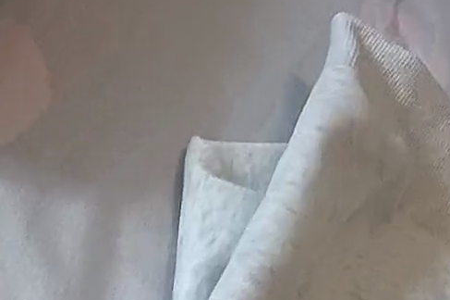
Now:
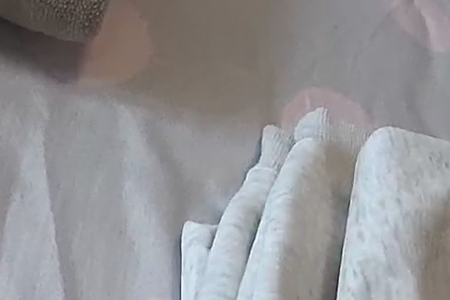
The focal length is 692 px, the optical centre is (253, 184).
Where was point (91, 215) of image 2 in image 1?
out of view
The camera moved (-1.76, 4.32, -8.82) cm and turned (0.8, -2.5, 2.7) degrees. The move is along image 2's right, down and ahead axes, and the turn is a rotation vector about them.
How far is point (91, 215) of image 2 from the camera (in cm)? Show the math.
In image 1: out of view, so can't triangulate
Depth by eye ≈ 28.8 cm
